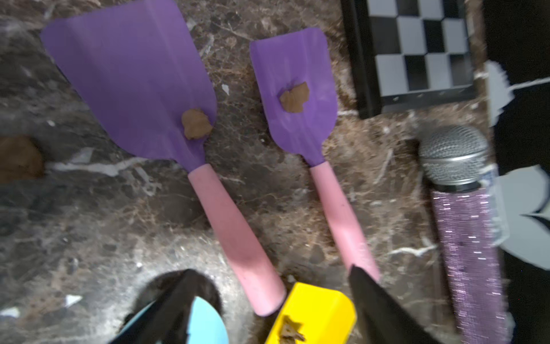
### Are the gripper's fingertips right or left of the glittery purple stick near (x=463, y=210) from this viewpoint?
left

### Which direction, right or left, gets the purple hand trowel near (x=291, y=59) over to the glittery purple stick near (x=463, y=210)?
right

### Assess: does a 50 mm forward motion of the gripper leave the fingertips short of the glittery purple stick near (x=463, y=210)? Answer yes or no.
yes

### vertically in the picture, does the purple hand trowel near (x=291, y=59) go down or up to reach the glittery purple stick near (x=463, y=210)?
down

### Is it true that advancing the gripper 200 mm would make its fingertips overshoot the purple hand trowel near (x=291, y=59)? Answer yes or no.
yes

